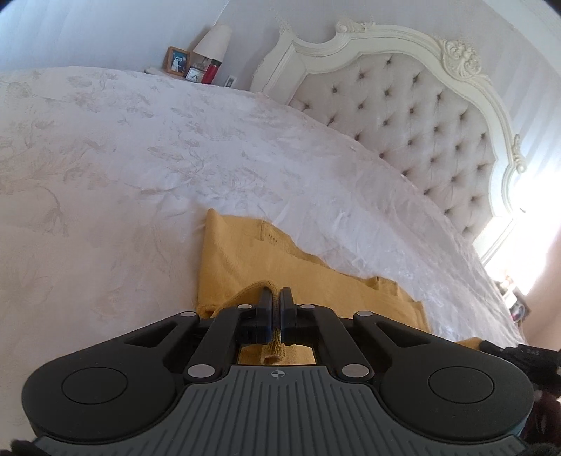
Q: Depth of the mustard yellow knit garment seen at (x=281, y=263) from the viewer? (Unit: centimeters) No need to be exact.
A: ~31 cm.
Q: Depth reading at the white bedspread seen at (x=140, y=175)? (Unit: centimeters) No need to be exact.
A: ~29 cm.
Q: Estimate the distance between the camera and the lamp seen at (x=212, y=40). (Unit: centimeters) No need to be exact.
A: ~114 cm.
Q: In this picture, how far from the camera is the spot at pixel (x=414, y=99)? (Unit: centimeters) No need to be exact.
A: ~102 cm.
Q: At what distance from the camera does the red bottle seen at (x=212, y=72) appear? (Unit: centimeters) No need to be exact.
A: ~113 cm.
